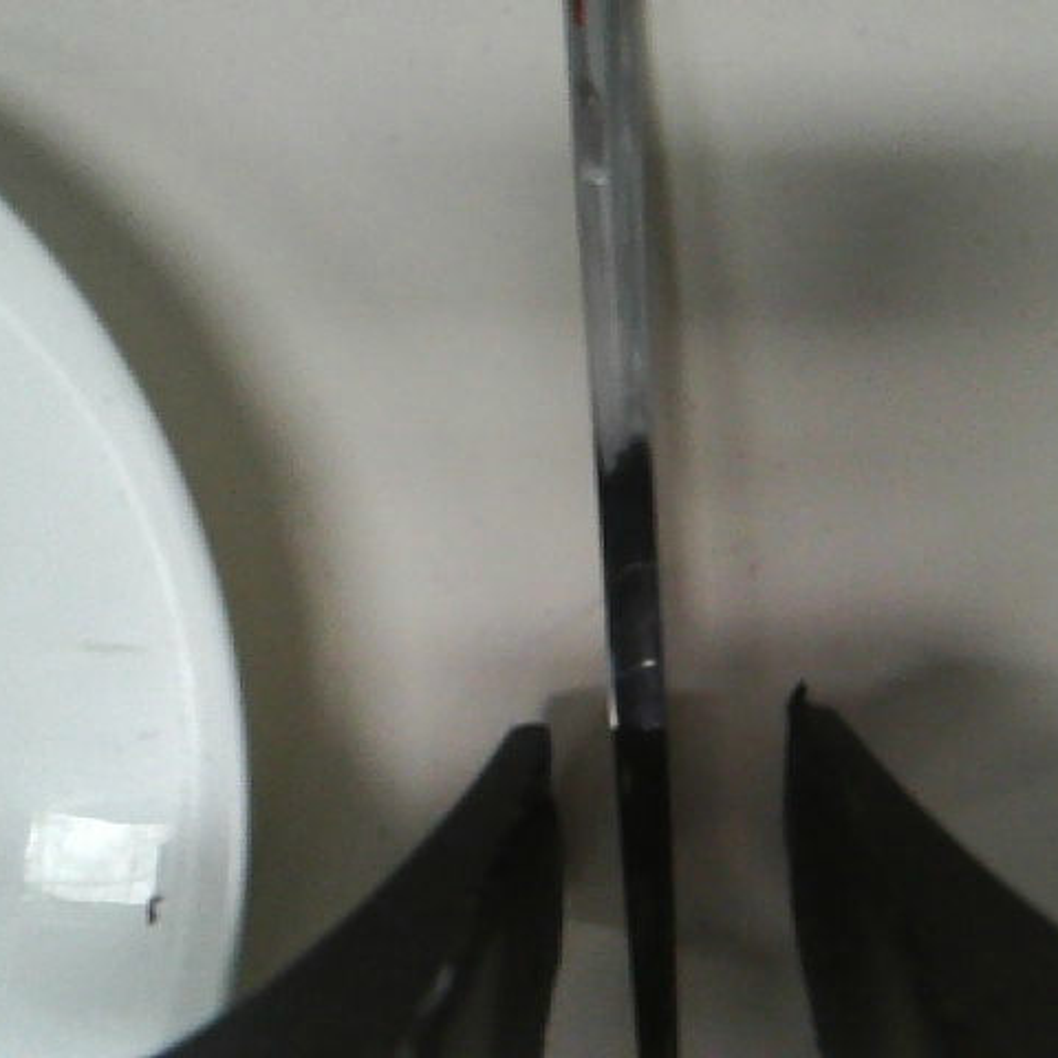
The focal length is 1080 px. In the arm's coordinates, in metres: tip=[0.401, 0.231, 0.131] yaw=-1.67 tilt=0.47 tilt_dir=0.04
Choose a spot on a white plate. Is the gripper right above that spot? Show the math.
White plate: pixel (98, 728)
Going straight down, the gripper lands at: (685, 786)
Offset right in the image ≈ -0.068 m
Offset up in the image ≈ 0.008 m
Image right, in the arm's axes = (cos(yaw), sin(yaw)) = (cos(-1.67), sin(-1.67)) = (-0.099, -0.995)
Image up, in the arm's axes = (-sin(yaw), cos(yaw)) = (0.995, -0.099)
Move = offset right · image right + offset up · image up = -0.068 · (-0.099, -0.995) + 0.008 · (0.995, -0.099) = (0.015, 0.067) m
Goal = tip + move = (0.401, 0.231) + (0.015, 0.067) = (0.416, 0.298) m
Distance to move = √(0.015² + 0.067²) = 0.069 m
Lined up (within 0.02 m)? 0.069 ≥ 0.02, so no
